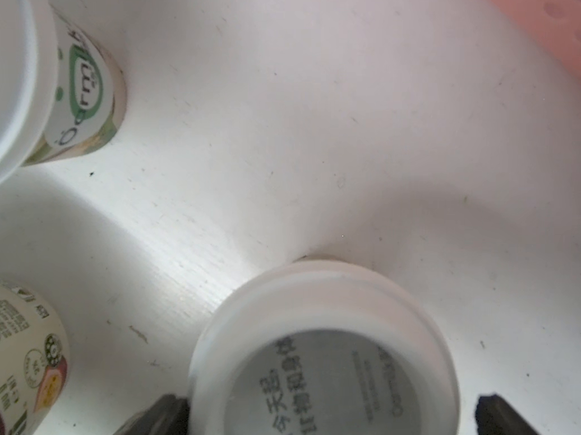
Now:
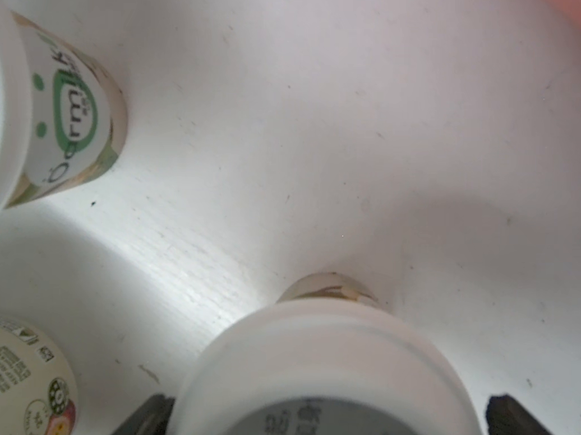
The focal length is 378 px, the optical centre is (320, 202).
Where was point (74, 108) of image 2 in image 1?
[85, 80]
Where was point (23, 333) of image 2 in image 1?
[21, 292]
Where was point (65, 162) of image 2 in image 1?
[75, 128]
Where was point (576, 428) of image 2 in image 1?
[522, 386]
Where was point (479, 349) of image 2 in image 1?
[438, 314]
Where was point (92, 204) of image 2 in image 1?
[91, 174]
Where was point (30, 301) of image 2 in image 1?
[27, 264]
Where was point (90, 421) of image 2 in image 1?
[80, 377]
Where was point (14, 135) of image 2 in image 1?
[42, 93]
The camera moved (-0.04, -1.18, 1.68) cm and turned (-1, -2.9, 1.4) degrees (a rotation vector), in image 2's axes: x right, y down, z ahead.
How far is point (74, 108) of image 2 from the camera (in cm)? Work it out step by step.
In image 1: (85, 80)
Lens distortion: small, but non-square pixels can throw off triangulation
Depth ≈ 10.7 cm
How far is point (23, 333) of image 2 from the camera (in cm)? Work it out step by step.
In image 1: (21, 292)
Lens distortion: small, but non-square pixels can throw off triangulation
Depth ≈ 13.8 cm
